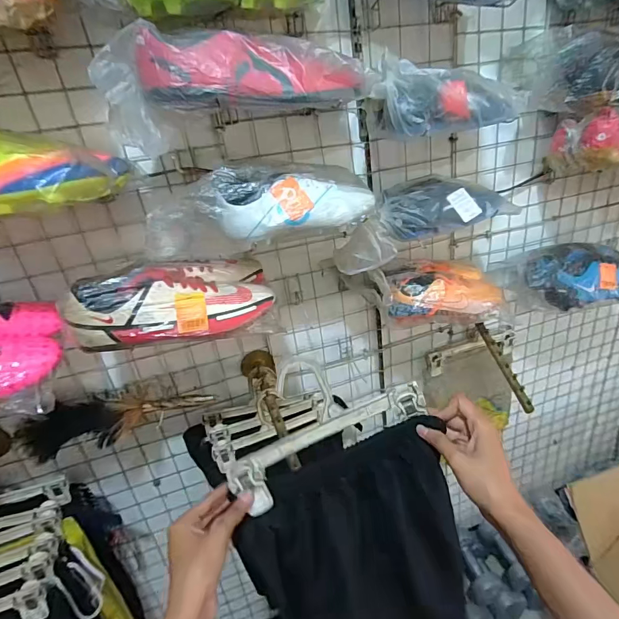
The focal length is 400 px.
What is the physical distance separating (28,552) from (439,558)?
2.183 feet

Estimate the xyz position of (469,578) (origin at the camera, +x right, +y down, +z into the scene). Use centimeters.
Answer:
(50.7, 83.3, 127.8)

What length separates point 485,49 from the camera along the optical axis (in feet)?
2.251

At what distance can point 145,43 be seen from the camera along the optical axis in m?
0.441

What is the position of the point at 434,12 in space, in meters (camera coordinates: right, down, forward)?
(0.219, -0.517, 0.633)

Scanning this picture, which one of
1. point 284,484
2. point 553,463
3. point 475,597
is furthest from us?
point 553,463

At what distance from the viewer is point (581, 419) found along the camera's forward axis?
1313mm

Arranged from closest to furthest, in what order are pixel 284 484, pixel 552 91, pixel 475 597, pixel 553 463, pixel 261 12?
pixel 284 484 < pixel 261 12 < pixel 552 91 < pixel 475 597 < pixel 553 463

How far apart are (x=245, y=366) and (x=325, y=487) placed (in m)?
0.419

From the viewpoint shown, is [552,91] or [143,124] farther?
[552,91]

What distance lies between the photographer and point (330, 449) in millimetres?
487

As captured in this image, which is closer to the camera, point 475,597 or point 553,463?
point 475,597

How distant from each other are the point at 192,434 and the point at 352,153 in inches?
25.22

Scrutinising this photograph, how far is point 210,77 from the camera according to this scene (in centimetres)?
45.1

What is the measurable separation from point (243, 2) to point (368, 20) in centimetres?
28.2

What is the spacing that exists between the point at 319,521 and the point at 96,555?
57.2cm

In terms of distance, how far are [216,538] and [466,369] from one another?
86.8cm

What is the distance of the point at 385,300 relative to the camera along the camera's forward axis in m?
0.673

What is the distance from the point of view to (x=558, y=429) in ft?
4.300

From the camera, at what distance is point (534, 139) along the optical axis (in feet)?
2.596

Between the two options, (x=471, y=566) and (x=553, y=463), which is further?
(x=553, y=463)

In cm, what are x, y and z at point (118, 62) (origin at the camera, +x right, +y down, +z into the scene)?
(-22.5, -29.5, 47.3)

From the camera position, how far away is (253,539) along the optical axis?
504 millimetres
